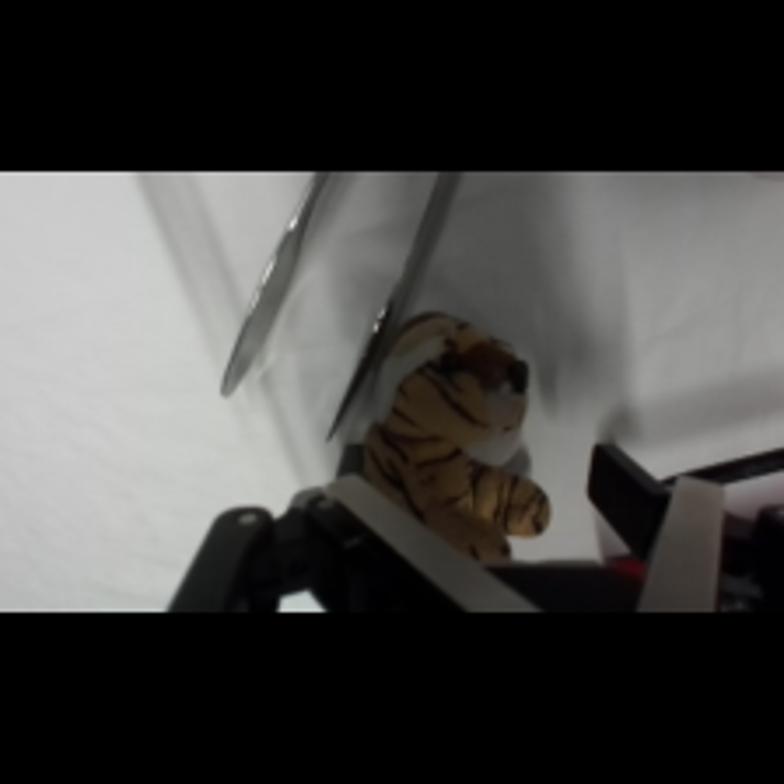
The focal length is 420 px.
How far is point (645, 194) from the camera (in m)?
0.173
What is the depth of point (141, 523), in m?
0.252
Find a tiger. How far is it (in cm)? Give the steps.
Position in the image: (453, 397)
Endpoints: (365, 439), (519, 439)
Size in pixels = 519 - 365 = 154 px
Real size: about 6.2 cm
Distance = focal length * real size / size in pixels = 420 * 6.2 / 154 = 16.9 cm
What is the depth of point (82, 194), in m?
0.198
